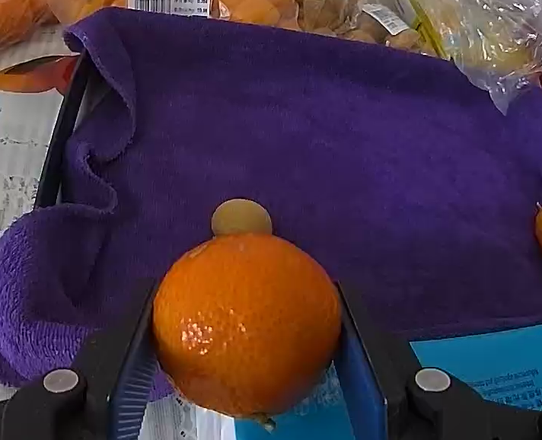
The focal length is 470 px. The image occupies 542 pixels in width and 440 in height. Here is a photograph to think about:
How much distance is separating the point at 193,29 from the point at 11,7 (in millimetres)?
124

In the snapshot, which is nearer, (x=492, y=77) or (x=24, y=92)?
(x=24, y=92)

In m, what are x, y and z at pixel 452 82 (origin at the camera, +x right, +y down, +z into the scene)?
(0.134, -0.098, 0.314)

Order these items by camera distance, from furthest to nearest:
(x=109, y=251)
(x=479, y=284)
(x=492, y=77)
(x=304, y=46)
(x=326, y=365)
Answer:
(x=304, y=46) → (x=492, y=77) → (x=479, y=284) → (x=109, y=251) → (x=326, y=365)

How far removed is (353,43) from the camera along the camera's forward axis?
29.0 cm

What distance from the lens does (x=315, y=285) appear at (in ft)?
0.325

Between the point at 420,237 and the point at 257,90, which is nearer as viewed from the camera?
the point at 420,237

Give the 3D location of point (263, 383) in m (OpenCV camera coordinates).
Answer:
(-0.001, 0.032, 0.088)

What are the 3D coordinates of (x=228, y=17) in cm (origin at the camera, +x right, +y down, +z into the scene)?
(-2.6, -12.6, 27.3)

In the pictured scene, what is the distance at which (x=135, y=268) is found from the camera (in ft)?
0.616

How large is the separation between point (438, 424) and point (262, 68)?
0.255 meters

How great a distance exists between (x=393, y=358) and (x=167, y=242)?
0.135 metres

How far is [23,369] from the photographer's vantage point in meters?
0.139

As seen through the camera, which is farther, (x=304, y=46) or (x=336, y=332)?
(x=304, y=46)

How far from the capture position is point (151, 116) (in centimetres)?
24.5

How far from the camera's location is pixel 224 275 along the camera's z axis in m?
0.094

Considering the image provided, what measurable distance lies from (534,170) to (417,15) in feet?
0.466

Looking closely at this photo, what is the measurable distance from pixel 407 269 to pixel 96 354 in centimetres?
17.3

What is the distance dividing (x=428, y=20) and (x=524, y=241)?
0.166 metres

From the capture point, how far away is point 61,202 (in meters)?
0.176

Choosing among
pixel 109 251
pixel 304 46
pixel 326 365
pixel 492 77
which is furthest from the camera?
pixel 304 46

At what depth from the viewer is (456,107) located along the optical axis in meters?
0.324

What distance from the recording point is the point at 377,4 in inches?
12.04
